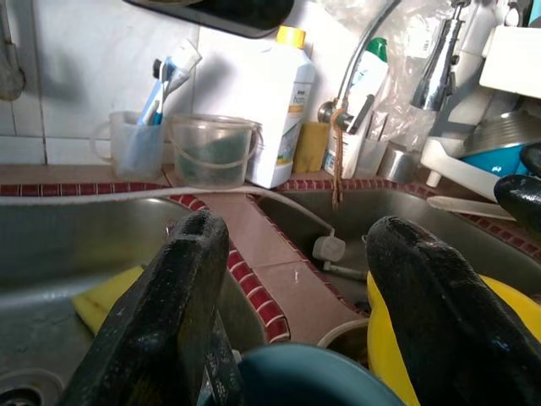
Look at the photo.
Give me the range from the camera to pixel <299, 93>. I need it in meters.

0.482m

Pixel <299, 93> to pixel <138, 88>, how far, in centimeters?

22.2cm

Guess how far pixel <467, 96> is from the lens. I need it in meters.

0.724m

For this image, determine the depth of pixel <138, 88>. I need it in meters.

0.462m

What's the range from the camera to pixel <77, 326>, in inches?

16.2in

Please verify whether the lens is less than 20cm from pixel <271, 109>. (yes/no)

no

